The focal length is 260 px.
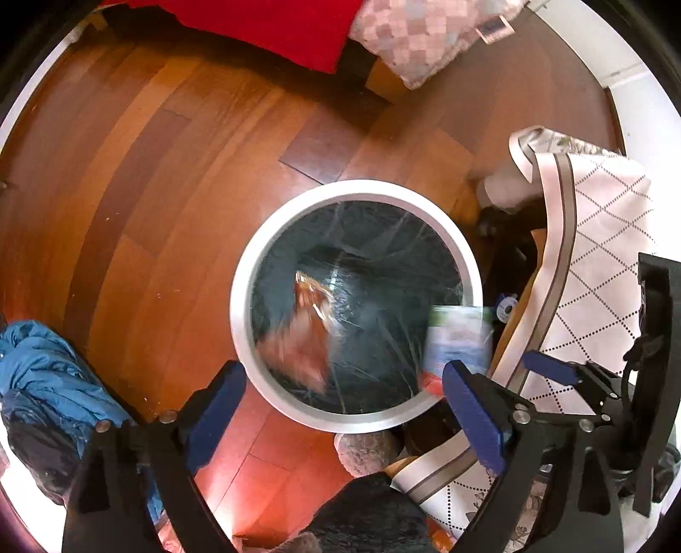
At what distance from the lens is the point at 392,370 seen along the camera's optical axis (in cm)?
31.2

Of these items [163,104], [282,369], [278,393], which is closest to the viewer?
[278,393]

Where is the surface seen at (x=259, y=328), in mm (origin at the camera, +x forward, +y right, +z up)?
(240, -80, -38)

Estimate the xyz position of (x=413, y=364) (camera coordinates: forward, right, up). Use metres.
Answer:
(0.297, 0.085, -0.092)

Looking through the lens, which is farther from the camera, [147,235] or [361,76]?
[361,76]

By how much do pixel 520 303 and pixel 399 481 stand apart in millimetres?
290

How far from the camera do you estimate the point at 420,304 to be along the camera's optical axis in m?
0.33

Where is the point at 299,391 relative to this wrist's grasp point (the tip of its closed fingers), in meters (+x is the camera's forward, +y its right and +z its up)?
(0.117, -0.044, -0.069)

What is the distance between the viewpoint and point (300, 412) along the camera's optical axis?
219 mm

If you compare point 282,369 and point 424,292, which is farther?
point 424,292

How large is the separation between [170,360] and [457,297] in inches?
20.75

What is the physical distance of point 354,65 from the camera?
1.487 ft

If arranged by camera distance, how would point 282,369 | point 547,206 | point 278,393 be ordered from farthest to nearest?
point 547,206
point 282,369
point 278,393

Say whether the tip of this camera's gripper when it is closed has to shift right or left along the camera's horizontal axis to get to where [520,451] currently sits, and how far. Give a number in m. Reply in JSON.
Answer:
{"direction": "right", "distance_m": 0.050}

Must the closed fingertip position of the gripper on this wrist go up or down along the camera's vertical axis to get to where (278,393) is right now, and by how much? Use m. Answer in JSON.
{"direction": "down", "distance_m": 0.059}

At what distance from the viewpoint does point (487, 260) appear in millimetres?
490

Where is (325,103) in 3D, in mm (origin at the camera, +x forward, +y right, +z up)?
(452, -37, 393)

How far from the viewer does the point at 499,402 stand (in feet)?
0.24

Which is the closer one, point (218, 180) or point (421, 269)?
point (421, 269)

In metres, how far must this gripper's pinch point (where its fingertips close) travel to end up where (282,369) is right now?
0.15

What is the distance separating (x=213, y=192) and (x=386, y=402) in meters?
0.46

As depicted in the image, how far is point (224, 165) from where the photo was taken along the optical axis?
43.1 cm

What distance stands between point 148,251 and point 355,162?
1.490 ft

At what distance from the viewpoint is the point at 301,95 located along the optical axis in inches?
17.39

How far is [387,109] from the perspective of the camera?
0.48m

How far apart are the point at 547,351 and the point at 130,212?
2.445 ft

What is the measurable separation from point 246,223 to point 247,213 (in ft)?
0.07
